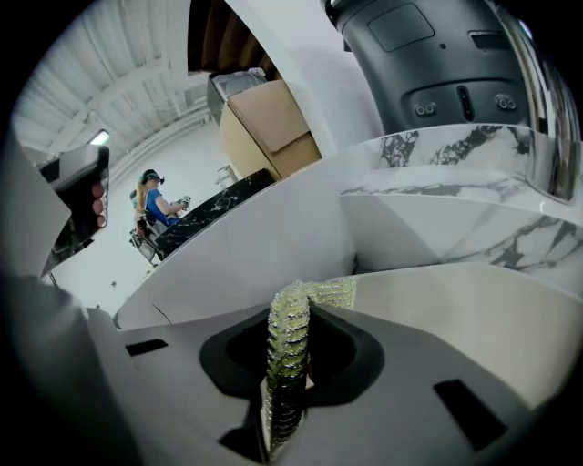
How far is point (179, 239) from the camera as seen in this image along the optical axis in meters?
0.41

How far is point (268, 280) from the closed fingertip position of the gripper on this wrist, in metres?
0.02

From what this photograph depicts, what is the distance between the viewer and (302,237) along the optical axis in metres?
0.13

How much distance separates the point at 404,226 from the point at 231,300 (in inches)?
6.25

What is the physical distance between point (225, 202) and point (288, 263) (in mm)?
464

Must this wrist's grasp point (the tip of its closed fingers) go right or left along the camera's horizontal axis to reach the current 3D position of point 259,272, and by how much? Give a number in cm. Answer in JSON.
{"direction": "left", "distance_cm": 2.2}

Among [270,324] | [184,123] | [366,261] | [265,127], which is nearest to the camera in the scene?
[270,324]

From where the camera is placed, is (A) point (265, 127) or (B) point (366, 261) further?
(A) point (265, 127)

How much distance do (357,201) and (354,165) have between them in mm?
55

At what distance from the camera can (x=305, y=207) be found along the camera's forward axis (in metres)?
0.12

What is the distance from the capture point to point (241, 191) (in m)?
0.51

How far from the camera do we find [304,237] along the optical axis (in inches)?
5.12

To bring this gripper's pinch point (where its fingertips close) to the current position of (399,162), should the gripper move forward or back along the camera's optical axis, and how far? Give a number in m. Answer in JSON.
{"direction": "forward", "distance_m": 0.027}

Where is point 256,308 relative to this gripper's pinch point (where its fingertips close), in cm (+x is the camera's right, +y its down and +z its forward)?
(-2.6, 1.3, 0.6)

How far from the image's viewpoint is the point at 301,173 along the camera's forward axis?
0.12m

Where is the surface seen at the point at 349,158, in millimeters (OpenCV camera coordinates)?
(64, -88, 143)

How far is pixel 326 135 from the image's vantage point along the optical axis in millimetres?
449

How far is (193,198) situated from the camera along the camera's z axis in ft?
8.59

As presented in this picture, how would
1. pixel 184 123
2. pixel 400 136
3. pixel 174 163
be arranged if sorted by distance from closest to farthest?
pixel 400 136 → pixel 184 123 → pixel 174 163

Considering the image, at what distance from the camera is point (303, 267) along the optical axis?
13.6cm

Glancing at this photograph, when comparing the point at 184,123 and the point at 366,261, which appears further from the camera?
the point at 184,123

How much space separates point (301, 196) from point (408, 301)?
0.13m

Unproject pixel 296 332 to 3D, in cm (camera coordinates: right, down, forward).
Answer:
(0.2, 6.1, 7.5)

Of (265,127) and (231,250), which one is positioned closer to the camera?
(231,250)

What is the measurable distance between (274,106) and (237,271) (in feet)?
1.95

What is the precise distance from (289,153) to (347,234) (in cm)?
46.9

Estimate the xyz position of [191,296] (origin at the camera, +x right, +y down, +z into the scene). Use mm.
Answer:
(-76, 46, 84)
